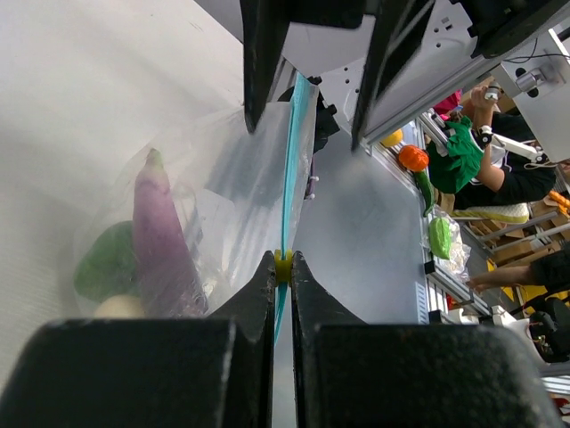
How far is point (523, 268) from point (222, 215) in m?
2.972

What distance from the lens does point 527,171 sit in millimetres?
1607

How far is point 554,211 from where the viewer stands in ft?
12.354

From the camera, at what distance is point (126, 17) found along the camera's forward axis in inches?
19.90

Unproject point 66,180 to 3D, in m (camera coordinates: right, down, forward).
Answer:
(-0.226, -0.037, 0.352)

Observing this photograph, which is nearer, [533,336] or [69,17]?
[69,17]

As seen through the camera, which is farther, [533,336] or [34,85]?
[533,336]

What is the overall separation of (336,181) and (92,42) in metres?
0.460

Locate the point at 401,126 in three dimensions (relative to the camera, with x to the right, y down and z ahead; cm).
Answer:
(26.7, -21.3, 81.8)

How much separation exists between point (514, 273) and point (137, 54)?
121.04 inches

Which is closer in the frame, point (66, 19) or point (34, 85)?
point (34, 85)

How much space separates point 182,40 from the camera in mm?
568

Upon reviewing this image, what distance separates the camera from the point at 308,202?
60.7 cm

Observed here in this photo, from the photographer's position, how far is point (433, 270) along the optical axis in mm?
779

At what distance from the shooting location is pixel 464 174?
140.8cm

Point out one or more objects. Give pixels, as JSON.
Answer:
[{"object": "light-blue zipper strip", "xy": [289, 160]}]

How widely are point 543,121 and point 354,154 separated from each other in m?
0.564

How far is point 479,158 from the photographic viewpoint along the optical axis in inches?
53.90
